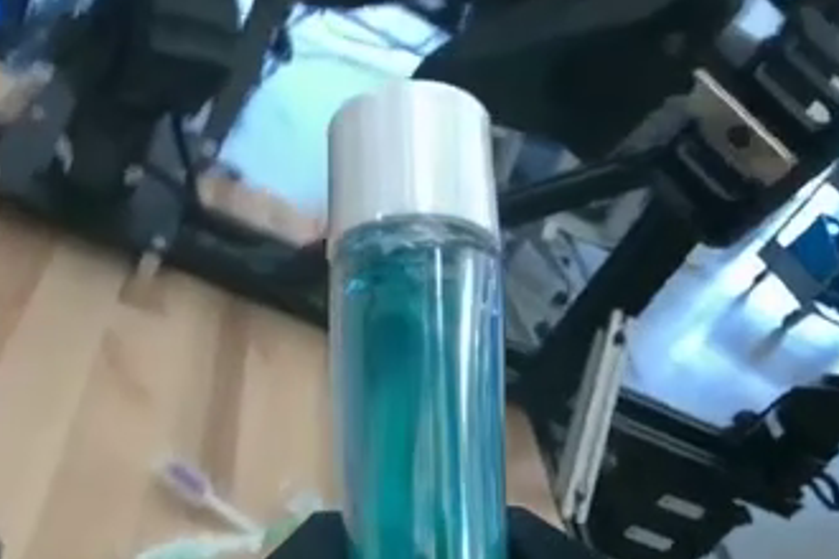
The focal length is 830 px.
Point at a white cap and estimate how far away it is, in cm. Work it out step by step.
Pixel: (408, 135)
Edge pixels: (330, 169), (492, 155)
Span in pixels = √((492 − 330)² + (169 − 155)²) = 163 px
Actual span ≈ 2.2 cm
Depth = focal length × actual span / span in pixels = 830 × 2.2 / 163 = 11.2 cm
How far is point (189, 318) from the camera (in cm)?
52.9
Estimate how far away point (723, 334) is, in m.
3.801
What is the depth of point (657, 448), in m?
0.669
